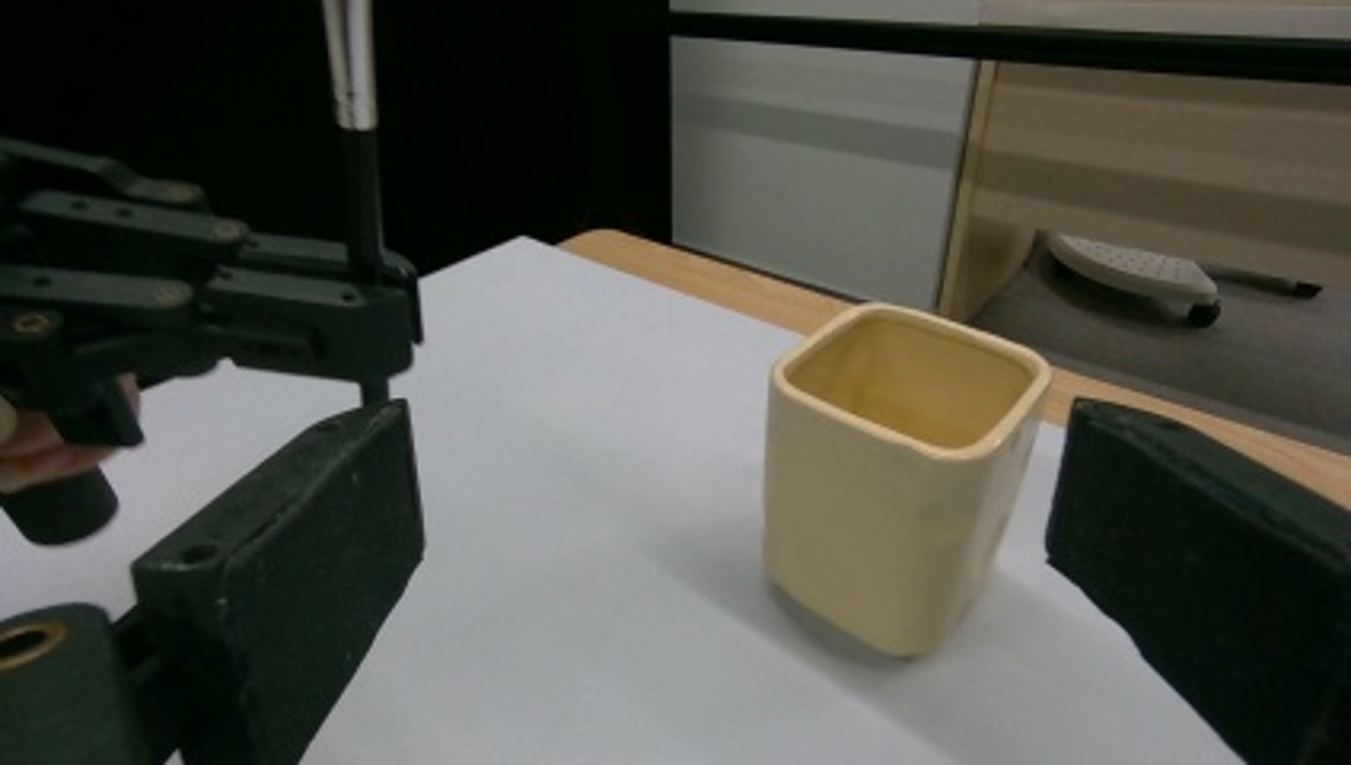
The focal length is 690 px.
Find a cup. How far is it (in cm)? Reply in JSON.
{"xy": [893, 470], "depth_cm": 21.8}
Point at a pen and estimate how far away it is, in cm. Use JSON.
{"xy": [361, 176], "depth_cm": 13.6}
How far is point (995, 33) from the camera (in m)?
0.953
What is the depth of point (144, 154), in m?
1.036
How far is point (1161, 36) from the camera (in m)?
0.838
